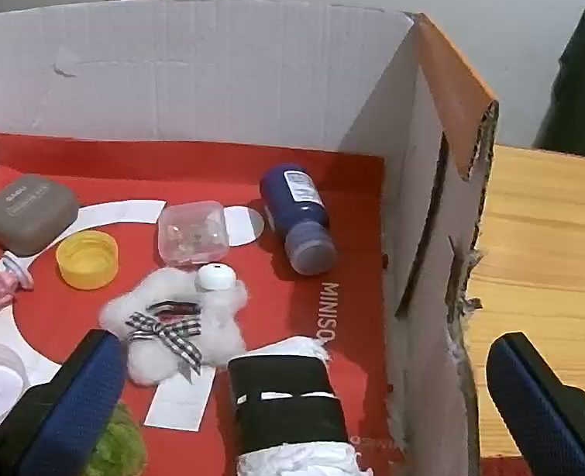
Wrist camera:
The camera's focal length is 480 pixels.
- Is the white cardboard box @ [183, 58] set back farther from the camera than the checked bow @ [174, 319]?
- Yes
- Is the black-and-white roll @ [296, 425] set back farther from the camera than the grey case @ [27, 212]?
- No
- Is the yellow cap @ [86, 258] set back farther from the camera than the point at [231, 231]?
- No
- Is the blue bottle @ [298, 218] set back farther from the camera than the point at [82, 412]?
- Yes
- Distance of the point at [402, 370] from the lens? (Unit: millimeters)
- 181 millimeters
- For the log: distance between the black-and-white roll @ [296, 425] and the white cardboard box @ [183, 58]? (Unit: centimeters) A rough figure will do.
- 19 centimeters
